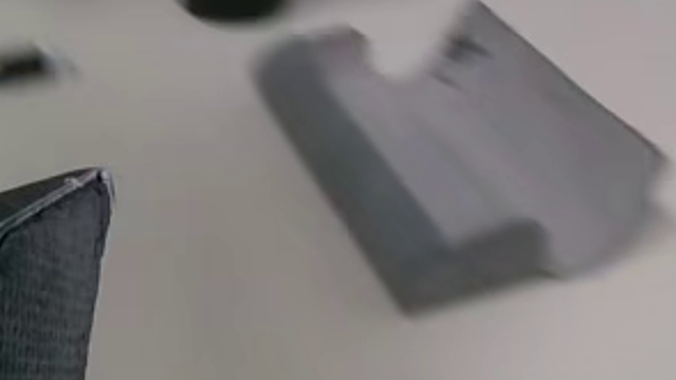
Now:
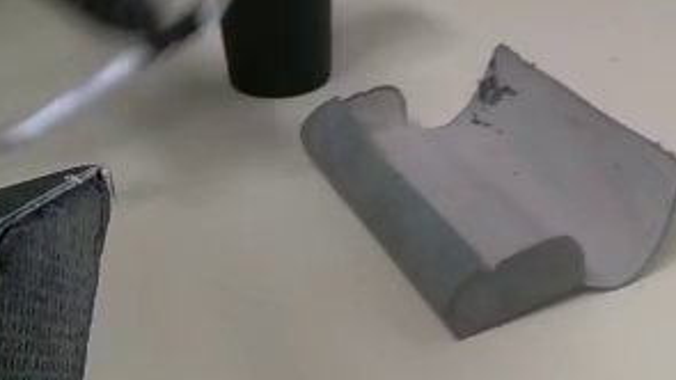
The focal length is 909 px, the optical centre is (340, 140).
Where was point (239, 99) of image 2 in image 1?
[187, 21]
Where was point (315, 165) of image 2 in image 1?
[266, 107]
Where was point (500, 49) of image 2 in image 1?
[474, 4]
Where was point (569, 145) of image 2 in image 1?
[538, 116]
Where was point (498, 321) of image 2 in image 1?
[452, 301]
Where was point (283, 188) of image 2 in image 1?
[230, 127]
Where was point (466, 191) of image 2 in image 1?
[425, 152]
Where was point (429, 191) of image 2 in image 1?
[387, 148]
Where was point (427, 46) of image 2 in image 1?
out of view
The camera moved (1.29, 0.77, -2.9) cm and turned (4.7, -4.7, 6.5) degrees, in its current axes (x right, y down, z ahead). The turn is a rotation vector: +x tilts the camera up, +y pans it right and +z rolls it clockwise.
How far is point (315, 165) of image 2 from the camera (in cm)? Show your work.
In image 1: (266, 107)
Lens distortion: small
Corrected for the turn = (266, 107) rotated by (-4.7, 4.7, -6.5) degrees = (342, 186)
Shift in x = 342 - 315 = 27 px
Pixels from centre = 342 - 340 = 2 px
Depth = (focal length * move right - pixels from centre * move ahead) / shift = (909 * 1.29 - 2 * (-2.9)) / 27 = (1172.61 - (-5.8)) / 27 = 1178.41 / 27 = 43.6 cm
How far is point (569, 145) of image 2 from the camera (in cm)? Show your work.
In image 1: (538, 116)
Lens distortion: small
Corrected for the turn = (538, 116) rotated by (-4.7, 4.7, -6.5) degrees = (618, 164)
Shift in x = 618 - 569 = 49 px
Pixels from centre = 618 - 340 = 278 px
Depth = (focal length * move right - pixels from centre * move ahead) / shift = (909 * 1.29 - 278 * (-2.9)) / 49 = (1172.61 - (-806.2)) / 49 = 1978.81 / 49 = 40.4 cm
